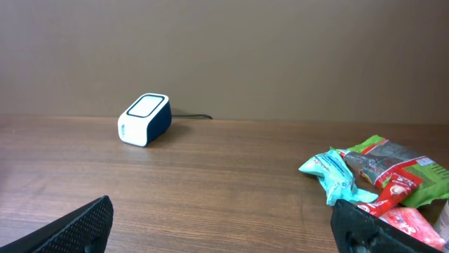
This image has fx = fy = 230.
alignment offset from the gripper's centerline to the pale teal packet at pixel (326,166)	right: 16.4 cm, down: 13.7 cm
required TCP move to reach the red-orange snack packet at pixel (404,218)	right: 22.3 cm, down: 14.8 cm, forward: 13.5 cm
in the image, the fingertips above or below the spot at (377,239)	above
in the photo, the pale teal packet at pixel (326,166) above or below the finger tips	above
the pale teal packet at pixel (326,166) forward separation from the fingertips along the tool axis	23.1 cm
